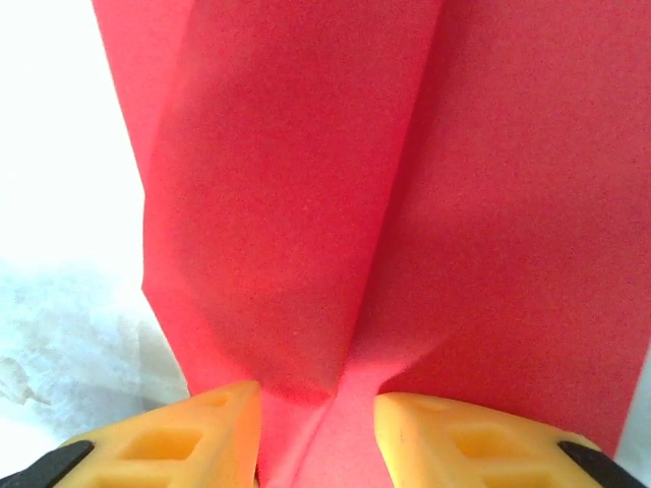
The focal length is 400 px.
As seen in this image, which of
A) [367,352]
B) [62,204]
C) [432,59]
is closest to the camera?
[432,59]

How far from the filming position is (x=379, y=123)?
0.212 feet

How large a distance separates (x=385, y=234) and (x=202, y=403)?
48 mm

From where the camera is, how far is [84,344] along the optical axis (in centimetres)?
13.2

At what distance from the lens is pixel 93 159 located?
0.306ft

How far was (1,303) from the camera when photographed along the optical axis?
14.6 centimetres

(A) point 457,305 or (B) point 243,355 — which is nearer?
(A) point 457,305

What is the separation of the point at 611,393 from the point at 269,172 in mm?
69

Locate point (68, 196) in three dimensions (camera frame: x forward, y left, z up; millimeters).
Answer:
(103, 67, 13)

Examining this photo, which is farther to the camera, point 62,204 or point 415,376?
point 62,204

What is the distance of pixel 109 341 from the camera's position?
12.4 centimetres

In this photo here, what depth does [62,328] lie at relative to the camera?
0.440 ft

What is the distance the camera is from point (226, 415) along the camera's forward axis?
0.236ft

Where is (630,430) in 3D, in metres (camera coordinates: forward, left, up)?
(0.067, -0.051, -0.031)

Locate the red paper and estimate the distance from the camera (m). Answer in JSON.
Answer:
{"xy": [306, 203], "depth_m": 0.074}

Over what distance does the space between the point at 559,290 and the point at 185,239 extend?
7.4cm

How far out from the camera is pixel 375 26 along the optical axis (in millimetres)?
60
